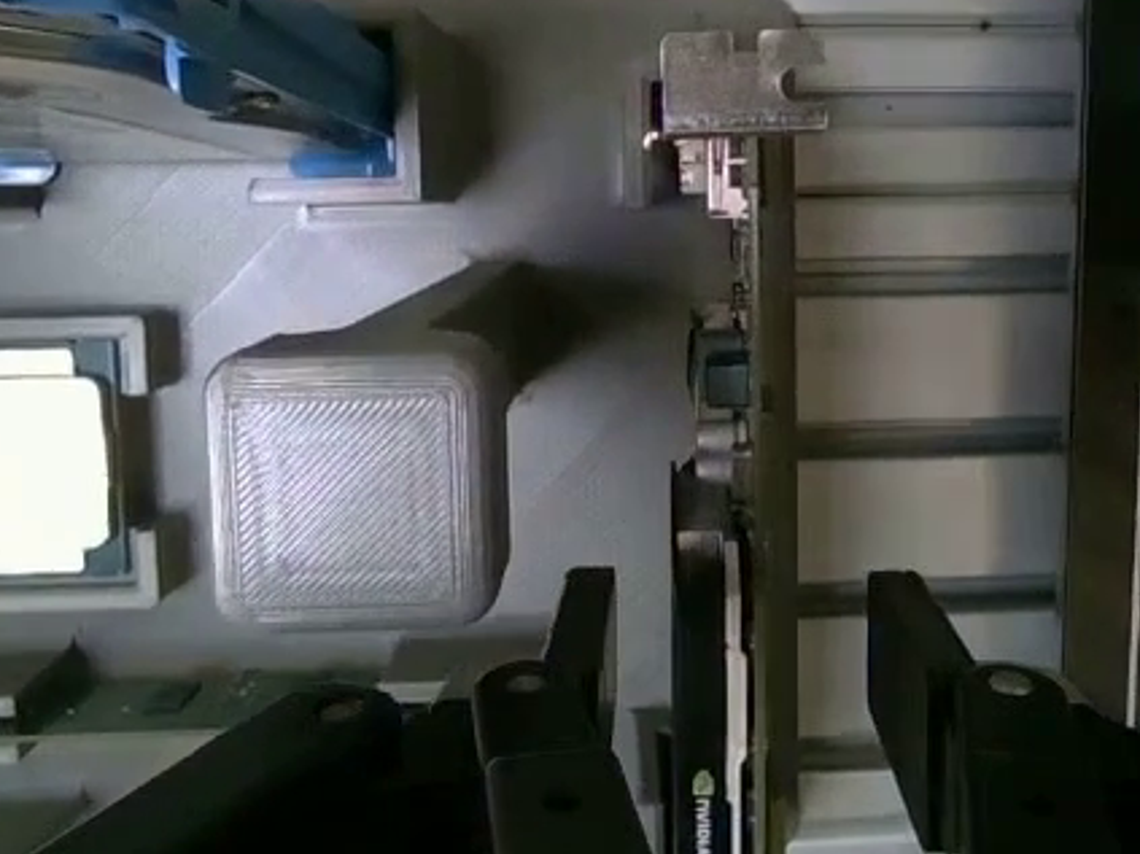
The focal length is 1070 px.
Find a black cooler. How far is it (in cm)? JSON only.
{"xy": [702, 750], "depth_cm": 17.8}
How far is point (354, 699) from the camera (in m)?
0.11
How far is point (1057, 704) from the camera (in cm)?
10.5
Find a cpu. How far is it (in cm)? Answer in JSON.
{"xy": [4, 464], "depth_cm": 22.5}
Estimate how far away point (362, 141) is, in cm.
20.6
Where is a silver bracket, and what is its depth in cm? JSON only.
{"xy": [737, 87], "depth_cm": 12.4}
